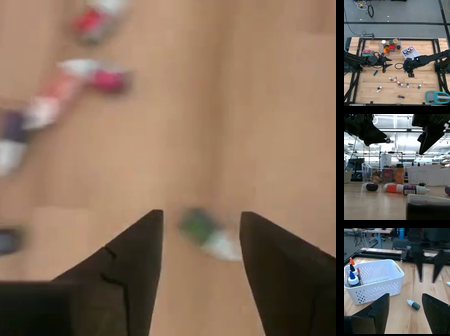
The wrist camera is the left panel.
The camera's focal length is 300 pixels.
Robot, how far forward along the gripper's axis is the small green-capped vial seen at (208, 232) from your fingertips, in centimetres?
9.1 centimetres

